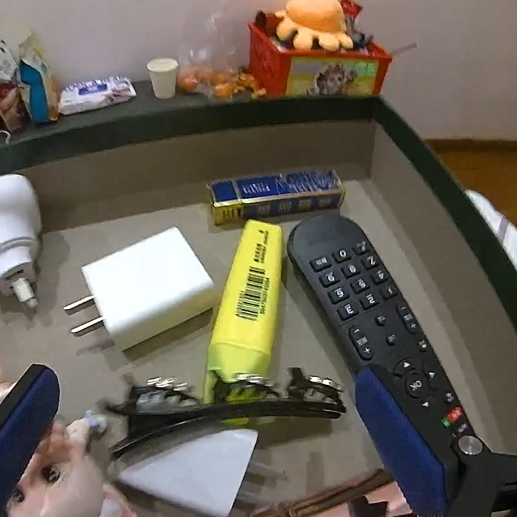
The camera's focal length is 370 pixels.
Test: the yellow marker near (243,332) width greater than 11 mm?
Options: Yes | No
Yes
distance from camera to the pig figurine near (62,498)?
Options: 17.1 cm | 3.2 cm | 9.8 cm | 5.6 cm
9.8 cm
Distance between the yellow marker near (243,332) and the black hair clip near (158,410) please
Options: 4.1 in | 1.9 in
1.9 in
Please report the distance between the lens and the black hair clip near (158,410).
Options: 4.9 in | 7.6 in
4.9 in
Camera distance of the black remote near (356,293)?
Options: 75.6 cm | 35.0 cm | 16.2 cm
16.2 cm
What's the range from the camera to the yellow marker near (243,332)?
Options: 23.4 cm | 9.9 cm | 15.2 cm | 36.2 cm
15.2 cm
